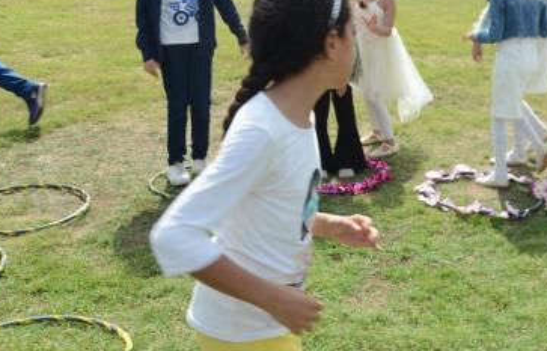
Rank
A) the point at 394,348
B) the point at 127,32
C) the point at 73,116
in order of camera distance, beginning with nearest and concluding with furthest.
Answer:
the point at 394,348
the point at 73,116
the point at 127,32

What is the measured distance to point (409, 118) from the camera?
8878 mm

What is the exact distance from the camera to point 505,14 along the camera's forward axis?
7091 mm

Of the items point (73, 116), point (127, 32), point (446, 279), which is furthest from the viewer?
point (127, 32)

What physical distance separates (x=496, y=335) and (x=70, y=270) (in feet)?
10.4

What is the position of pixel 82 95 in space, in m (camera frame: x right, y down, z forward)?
(-2.58, -1.09, 11.32)

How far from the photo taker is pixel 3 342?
5320 mm

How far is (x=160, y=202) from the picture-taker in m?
7.57

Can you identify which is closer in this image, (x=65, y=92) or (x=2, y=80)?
(x=2, y=80)

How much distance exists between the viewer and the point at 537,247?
6.31 meters

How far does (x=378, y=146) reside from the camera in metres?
9.00

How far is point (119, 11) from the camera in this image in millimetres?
18039

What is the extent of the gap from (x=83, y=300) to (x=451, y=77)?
25.4ft

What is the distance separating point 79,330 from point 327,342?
1.62 m

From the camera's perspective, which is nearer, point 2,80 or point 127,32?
point 2,80

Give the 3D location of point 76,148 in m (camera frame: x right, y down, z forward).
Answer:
(-2.16, -0.31, 9.25)

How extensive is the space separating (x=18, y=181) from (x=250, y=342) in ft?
19.4

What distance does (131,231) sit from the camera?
6.95 meters

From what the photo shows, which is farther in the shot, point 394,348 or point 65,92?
point 65,92

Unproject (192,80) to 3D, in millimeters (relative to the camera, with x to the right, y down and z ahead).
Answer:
(-765, -905, 7798)

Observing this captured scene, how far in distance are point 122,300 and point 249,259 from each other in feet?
9.98

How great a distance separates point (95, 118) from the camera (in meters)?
10.3

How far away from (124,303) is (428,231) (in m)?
2.53
